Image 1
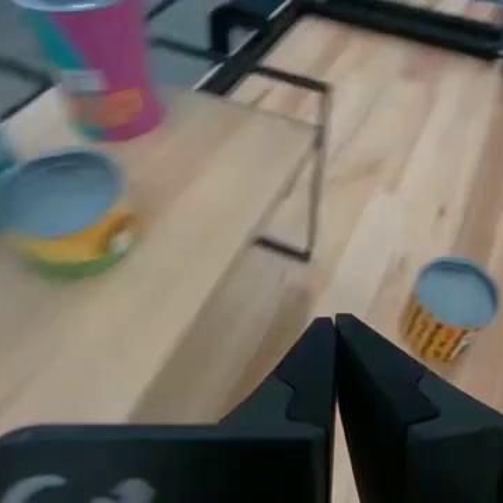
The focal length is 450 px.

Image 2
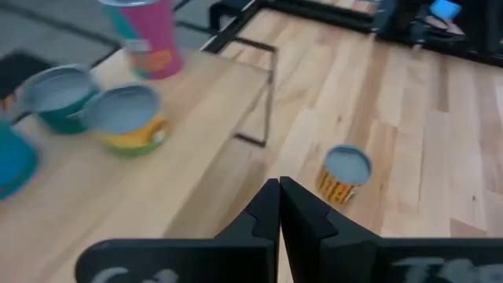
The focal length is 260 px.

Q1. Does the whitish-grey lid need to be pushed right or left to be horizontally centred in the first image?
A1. left

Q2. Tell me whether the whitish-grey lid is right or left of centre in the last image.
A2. right

